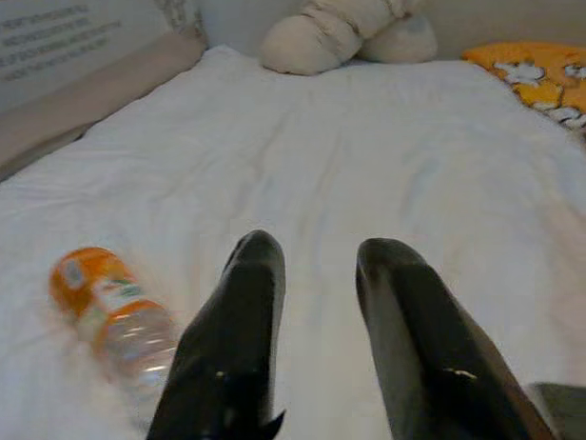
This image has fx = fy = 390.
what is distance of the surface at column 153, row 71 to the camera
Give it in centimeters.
83.2
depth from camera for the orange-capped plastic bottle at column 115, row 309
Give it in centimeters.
25.7
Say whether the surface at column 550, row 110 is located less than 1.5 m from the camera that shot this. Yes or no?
Yes.
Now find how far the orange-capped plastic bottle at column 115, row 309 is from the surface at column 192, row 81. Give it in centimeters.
69.4
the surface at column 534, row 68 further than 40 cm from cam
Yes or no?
Yes.
